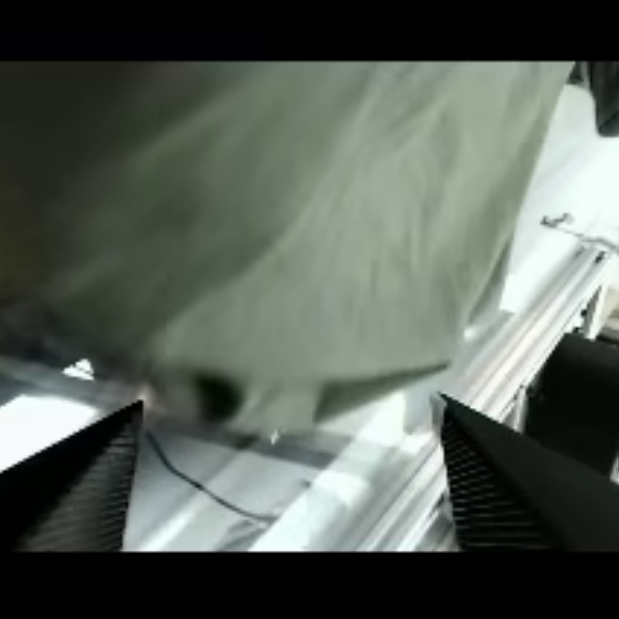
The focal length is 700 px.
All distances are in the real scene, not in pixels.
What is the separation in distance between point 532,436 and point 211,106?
17.49 inches

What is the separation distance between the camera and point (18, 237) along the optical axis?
167mm

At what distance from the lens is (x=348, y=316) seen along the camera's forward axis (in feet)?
1.065

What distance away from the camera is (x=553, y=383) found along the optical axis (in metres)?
0.546

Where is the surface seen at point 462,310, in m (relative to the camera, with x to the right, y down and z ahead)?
(0.094, 0.001, 0.436)

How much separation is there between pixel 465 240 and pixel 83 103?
0.284 meters

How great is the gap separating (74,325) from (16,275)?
0.026 meters

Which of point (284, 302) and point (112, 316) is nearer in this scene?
point (112, 316)

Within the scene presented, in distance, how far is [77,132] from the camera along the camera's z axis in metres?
0.172

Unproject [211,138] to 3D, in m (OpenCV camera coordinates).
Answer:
(-0.030, -0.052, 0.212)

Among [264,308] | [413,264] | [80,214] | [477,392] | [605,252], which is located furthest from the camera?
[605,252]

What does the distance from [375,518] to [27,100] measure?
316 mm

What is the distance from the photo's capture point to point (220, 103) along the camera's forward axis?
0.689ft

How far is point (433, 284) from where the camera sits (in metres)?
0.396

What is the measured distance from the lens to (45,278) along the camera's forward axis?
0.582 feet

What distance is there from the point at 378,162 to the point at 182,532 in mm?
172

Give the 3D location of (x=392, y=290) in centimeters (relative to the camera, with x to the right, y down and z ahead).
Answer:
(4.2, -1.0, 35.4)

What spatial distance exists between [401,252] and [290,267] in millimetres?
95

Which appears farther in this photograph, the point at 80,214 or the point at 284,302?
the point at 284,302

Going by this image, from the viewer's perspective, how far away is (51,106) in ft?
0.539

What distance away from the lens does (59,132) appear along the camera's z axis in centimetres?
16.8

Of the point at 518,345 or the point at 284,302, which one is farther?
the point at 518,345

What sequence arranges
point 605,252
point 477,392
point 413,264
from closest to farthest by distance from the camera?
point 413,264 → point 477,392 → point 605,252
